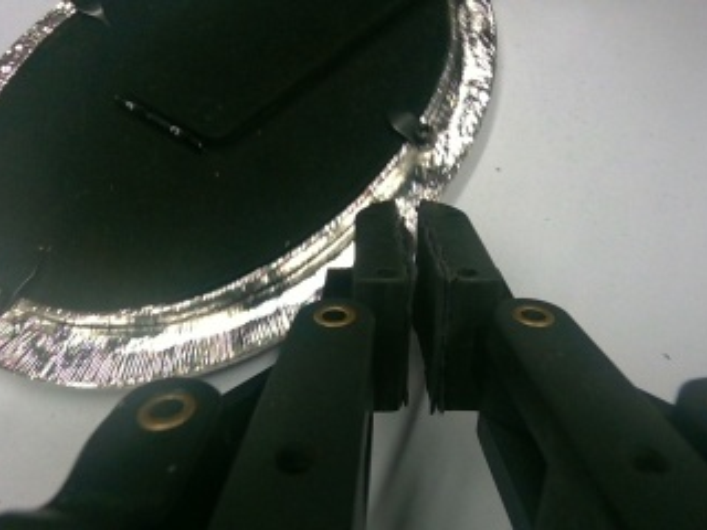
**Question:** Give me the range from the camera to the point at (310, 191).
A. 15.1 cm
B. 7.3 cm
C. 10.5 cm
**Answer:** C

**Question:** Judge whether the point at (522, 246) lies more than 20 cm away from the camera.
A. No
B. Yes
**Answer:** A

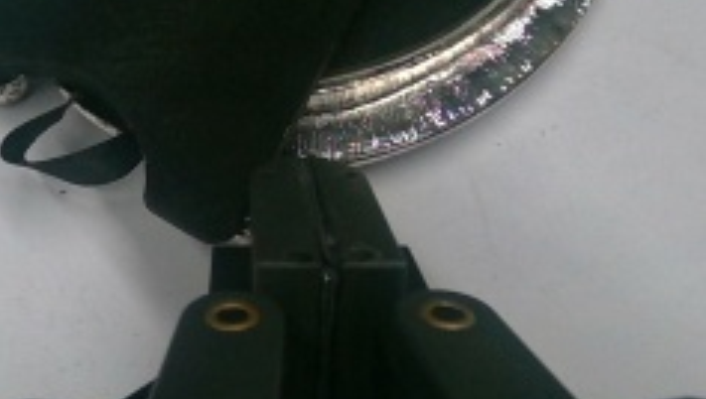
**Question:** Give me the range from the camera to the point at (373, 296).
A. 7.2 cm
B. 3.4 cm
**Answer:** A

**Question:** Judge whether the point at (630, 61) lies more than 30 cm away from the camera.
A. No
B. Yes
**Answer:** A

